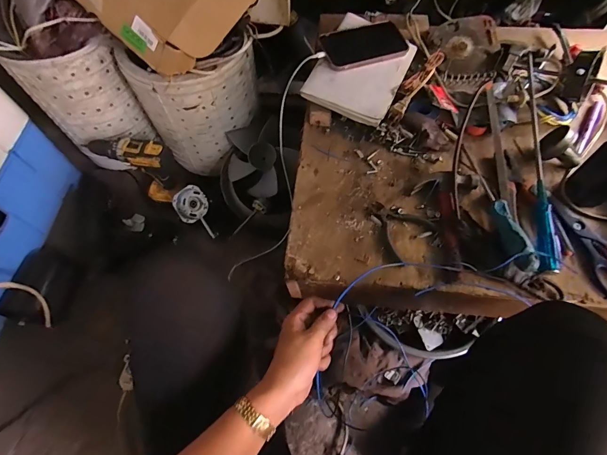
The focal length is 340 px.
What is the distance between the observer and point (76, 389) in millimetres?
771

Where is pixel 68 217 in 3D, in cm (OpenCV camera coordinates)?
(-60.0, -2.4, 88.8)

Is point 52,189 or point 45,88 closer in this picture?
point 45,88

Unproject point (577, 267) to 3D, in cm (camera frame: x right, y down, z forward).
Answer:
(38.4, 5.6, 48.1)

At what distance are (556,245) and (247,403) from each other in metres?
0.450

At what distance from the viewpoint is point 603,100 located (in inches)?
23.68

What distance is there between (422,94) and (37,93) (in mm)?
802

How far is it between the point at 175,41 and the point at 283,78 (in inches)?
17.90

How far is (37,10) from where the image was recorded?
66.3 centimetres

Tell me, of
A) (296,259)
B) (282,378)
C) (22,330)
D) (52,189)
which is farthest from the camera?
(52,189)

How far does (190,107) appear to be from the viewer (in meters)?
0.734

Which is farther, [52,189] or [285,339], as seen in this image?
[52,189]

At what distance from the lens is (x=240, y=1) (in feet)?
1.980

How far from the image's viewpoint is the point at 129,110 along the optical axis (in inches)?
33.72

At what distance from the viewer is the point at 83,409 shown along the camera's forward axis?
75.4 cm

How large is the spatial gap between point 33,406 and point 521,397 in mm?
934

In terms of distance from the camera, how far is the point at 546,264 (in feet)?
1.531

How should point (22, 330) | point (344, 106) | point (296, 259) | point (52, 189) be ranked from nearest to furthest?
point (296, 259) → point (344, 106) → point (22, 330) → point (52, 189)

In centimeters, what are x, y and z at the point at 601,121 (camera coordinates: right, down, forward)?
(50.5, -18.0, 58.2)

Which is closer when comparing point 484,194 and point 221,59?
point 484,194

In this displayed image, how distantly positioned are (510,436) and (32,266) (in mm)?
984

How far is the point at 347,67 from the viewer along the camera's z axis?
23.72 inches

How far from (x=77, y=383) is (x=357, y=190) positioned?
0.755 meters
